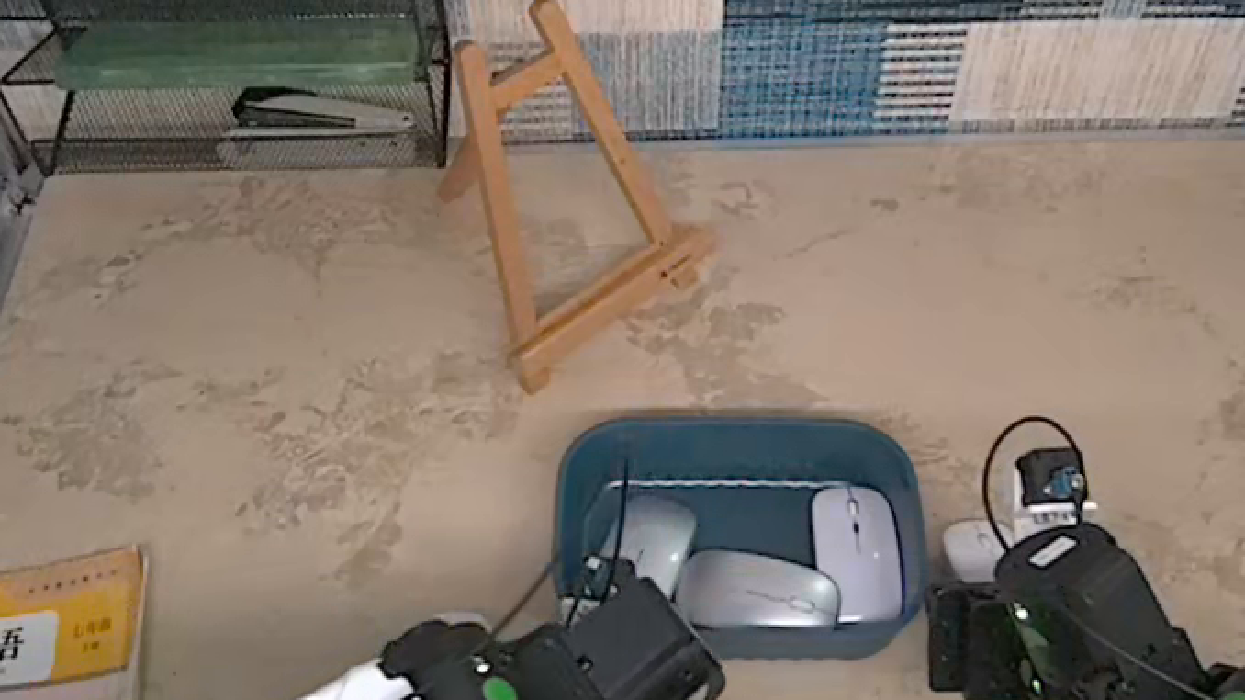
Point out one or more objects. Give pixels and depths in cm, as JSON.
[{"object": "white mouse flat", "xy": [854, 526], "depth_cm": 96.1}, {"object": "wooden easel stand", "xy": [676, 256], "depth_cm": 108.8}, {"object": "black wire shelf rack", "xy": [281, 26], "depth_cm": 112.1}, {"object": "black stapler", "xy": [259, 107], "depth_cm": 110.7}]
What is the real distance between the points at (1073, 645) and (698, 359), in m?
0.466
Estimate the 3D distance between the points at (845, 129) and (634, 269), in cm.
29.6
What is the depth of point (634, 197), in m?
1.070
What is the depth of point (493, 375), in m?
1.073
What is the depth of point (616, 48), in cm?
119.1
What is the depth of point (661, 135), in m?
1.259
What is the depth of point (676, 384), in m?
1.073
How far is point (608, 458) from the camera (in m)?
0.984
